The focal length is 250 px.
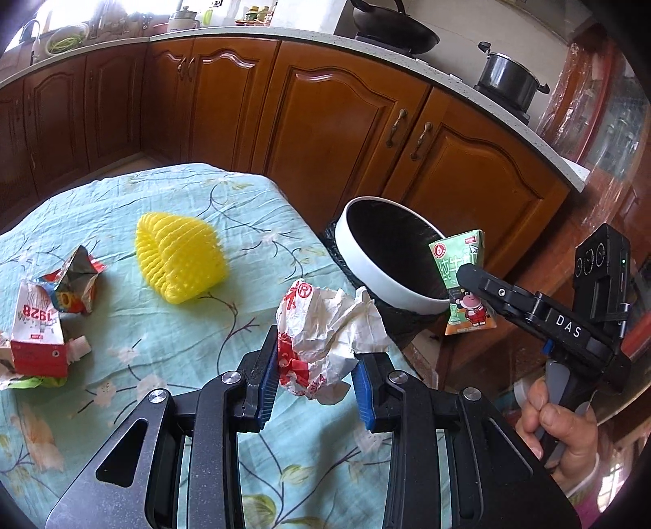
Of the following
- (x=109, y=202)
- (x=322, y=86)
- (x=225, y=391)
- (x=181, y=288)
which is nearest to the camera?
(x=225, y=391)

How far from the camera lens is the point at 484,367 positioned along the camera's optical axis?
595 mm

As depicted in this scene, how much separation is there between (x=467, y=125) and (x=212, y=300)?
63.7cm

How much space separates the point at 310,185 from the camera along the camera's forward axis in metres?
0.770

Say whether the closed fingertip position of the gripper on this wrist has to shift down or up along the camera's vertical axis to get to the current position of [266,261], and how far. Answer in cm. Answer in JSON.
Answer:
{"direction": "up", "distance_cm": 4.1}

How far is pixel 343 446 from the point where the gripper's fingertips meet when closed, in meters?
0.108

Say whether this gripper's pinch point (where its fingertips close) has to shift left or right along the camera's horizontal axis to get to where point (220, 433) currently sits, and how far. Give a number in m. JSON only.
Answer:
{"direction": "left", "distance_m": 0.024}

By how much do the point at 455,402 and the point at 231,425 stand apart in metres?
0.073

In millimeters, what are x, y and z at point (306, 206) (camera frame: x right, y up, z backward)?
(-24, 204, -823)

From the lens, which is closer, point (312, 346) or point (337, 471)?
point (312, 346)

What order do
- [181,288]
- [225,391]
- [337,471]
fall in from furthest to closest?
[181,288] > [337,471] > [225,391]

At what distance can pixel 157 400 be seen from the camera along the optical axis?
6.2 cm

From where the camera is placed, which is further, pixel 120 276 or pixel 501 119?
pixel 501 119

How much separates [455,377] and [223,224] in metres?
0.844

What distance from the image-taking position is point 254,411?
0.222ft

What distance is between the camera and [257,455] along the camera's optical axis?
0.447 feet

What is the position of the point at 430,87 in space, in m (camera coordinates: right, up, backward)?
(0.283, 0.433, -0.441)

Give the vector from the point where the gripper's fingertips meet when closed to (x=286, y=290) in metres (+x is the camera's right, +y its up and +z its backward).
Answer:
(-0.026, 0.012, -0.114)

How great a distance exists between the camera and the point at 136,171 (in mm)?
1069

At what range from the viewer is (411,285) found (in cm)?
43.2

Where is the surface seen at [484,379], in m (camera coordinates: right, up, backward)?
(0.536, -0.351, -0.594)

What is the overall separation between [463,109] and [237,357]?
0.660 m

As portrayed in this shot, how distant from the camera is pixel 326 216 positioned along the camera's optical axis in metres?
0.806

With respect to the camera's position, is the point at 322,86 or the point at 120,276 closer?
the point at 120,276

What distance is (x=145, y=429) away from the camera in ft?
0.174

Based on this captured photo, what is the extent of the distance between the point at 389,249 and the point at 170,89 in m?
1.170

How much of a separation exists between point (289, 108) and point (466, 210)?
1.917ft
